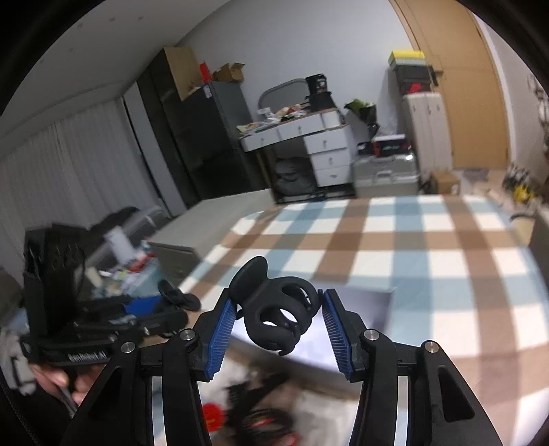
- viewer distance to point 153,107: 200 cm
- larger camera distance point 293,214 or point 448,197: point 293,214
- distance from camera to point 167,159: 243 cm
- point 457,215 depth from viewpoint: 32 cm
